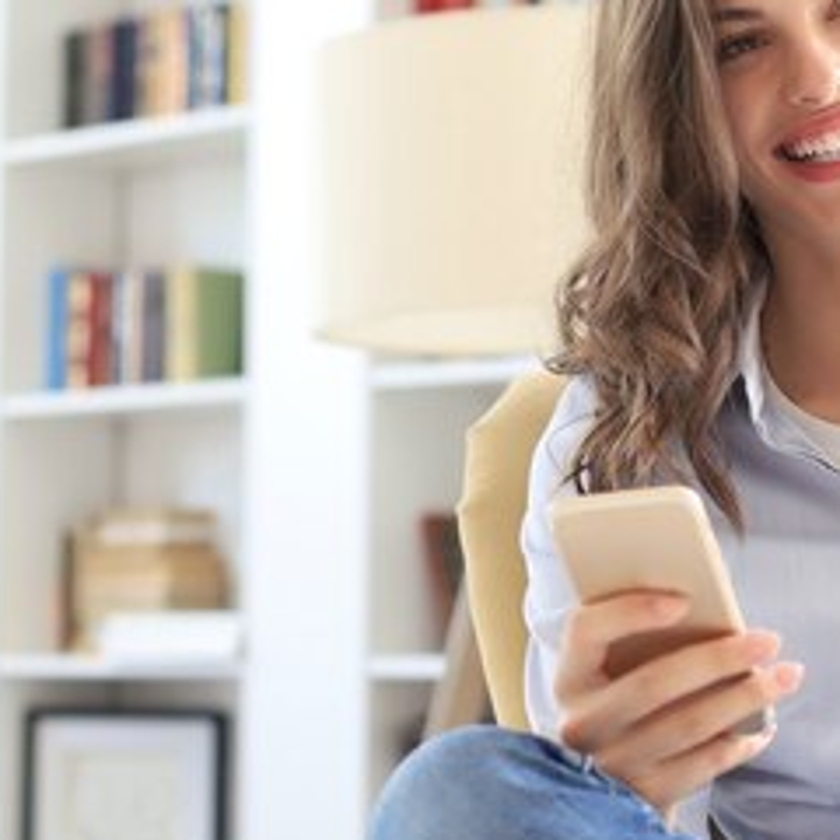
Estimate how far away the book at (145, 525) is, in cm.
425.8
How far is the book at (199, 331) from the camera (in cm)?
419.9
